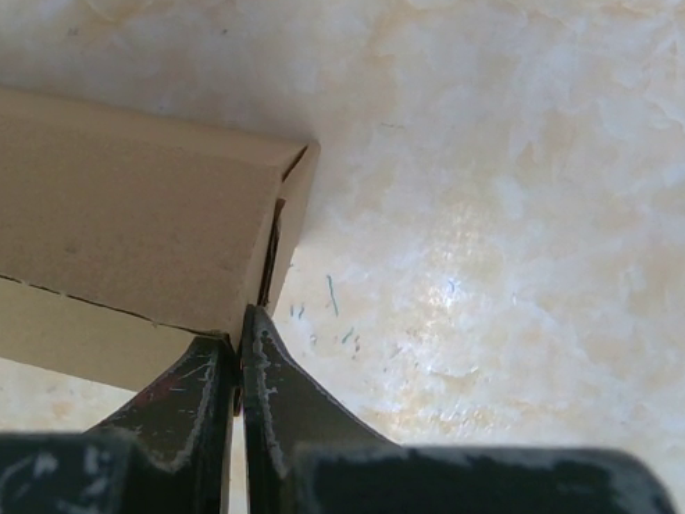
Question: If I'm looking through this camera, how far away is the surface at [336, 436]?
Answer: About 7.8 cm

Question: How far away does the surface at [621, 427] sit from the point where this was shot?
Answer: About 36.6 cm

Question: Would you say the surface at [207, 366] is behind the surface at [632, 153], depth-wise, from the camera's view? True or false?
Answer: False

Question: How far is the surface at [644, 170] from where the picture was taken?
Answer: About 33.6 cm

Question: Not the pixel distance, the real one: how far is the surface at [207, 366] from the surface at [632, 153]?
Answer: About 29.9 cm

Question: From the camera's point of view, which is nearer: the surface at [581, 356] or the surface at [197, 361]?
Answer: The surface at [197, 361]

